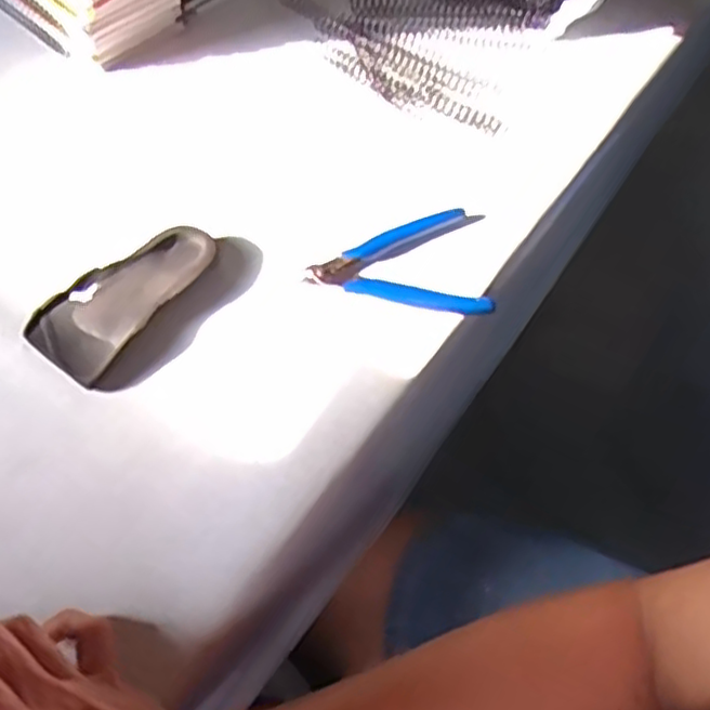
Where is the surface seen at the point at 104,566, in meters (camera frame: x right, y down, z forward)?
(-0.124, 0.105, 0.362)

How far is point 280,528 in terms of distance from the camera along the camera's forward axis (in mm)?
374

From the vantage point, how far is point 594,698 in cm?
30.8

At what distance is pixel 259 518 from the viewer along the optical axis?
1.226 feet

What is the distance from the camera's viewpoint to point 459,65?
575 mm

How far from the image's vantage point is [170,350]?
1.405 ft

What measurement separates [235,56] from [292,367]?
0.920 feet

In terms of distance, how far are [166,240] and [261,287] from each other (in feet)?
0.219

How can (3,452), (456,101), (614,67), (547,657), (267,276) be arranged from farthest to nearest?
(614,67) > (456,101) > (267,276) > (3,452) > (547,657)

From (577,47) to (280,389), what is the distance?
0.406 metres

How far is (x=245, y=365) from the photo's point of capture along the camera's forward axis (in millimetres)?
426

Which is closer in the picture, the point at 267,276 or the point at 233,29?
the point at 267,276

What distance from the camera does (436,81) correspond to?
1.847 ft

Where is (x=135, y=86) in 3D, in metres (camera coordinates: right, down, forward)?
(-0.166, -0.204, 0.556)

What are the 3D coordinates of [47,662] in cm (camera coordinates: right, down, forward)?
(-12.4, 12.4, 29.5)

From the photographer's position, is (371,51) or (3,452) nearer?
(3,452)

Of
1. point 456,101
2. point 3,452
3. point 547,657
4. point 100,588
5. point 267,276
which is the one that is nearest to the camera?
point 547,657

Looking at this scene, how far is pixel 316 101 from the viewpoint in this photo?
0.576 m

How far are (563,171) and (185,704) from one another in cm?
74.4

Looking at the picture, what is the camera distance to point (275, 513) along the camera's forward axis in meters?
0.378

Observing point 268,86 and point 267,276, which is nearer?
point 267,276

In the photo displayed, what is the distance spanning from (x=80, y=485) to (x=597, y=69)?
0.572m

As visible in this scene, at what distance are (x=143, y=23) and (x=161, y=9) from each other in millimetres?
18
